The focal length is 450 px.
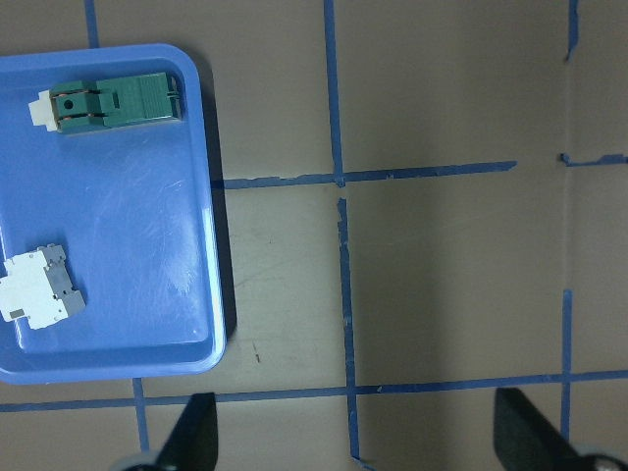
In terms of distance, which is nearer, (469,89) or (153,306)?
(469,89)

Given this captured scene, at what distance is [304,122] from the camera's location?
18.38 inches

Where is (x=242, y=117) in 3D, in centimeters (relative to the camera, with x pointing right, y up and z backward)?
(-7.6, 12.3, -46.6)

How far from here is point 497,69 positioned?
0.458m

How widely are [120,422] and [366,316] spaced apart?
0.305m

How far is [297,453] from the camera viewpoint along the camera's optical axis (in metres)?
0.520

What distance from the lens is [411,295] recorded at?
49.2cm

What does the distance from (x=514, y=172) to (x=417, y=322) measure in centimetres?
18.8

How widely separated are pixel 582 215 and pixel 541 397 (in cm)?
20.7

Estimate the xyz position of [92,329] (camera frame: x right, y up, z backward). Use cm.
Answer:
(-24.6, -10.1, -49.9)

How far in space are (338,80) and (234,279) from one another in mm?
234

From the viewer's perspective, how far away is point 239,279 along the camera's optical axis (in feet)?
1.610

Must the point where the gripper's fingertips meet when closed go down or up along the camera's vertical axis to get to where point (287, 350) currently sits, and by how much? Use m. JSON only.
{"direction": "down", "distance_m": 0.068}

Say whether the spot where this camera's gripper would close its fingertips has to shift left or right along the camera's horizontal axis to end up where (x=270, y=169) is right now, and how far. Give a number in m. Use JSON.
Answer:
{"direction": "left", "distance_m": 0.061}

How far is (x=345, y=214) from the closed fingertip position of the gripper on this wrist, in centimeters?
33.1

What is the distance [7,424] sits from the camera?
0.518m

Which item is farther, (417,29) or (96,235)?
(96,235)

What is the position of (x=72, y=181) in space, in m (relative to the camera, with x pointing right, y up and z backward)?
(-0.256, 0.059, -0.477)

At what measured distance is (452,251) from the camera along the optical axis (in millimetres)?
485

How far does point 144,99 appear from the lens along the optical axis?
43.6cm

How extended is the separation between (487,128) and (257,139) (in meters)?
0.236

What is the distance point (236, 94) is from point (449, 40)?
0.220 m

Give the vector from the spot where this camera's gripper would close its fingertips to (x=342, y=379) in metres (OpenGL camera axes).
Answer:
(0.017, -0.101, -0.347)

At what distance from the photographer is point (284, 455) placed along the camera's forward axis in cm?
52.1

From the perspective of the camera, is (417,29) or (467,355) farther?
(467,355)
